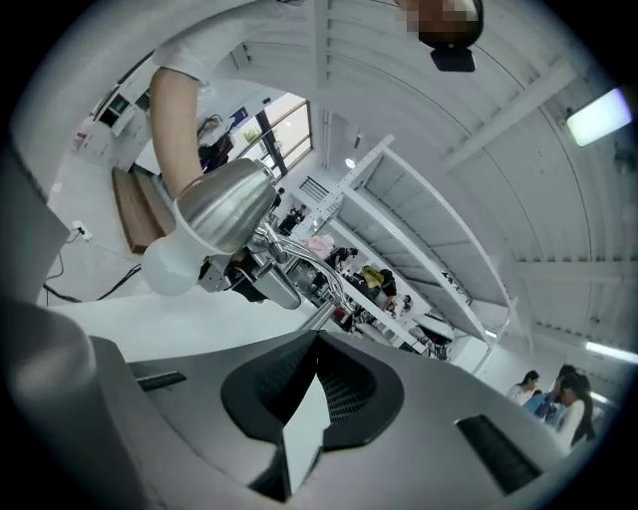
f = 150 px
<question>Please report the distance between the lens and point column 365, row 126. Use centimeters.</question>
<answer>148.2 centimeters.</answer>
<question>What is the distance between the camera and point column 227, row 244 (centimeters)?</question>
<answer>8.6 centimeters.</answer>
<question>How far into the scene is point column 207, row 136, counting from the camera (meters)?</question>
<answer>1.870 meters.</answer>
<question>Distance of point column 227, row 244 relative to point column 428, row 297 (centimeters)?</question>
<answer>162.8 centimeters.</answer>
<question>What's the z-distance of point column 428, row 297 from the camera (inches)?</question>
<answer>48.1 inches.</answer>
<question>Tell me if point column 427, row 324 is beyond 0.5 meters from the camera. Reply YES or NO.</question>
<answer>YES.</answer>
